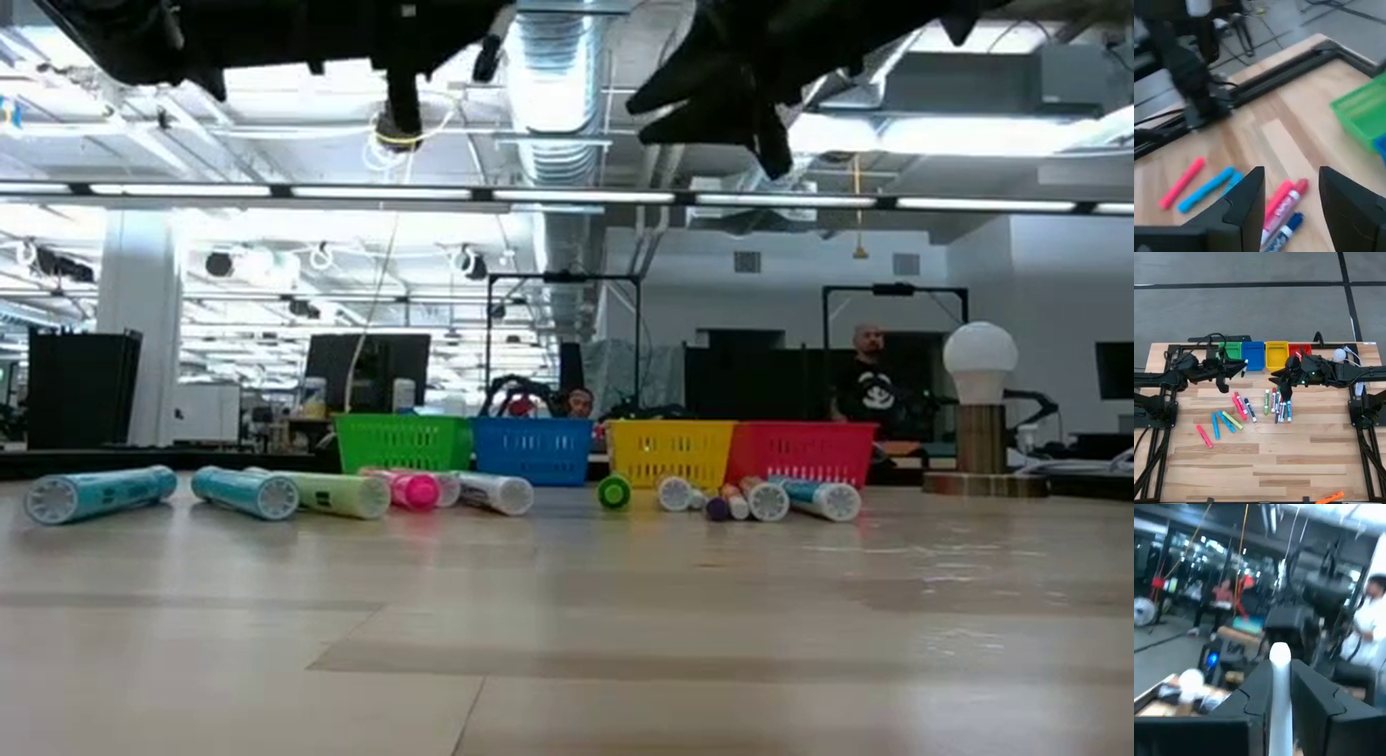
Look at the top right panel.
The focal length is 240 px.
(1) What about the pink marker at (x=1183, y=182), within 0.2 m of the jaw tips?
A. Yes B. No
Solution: B. No
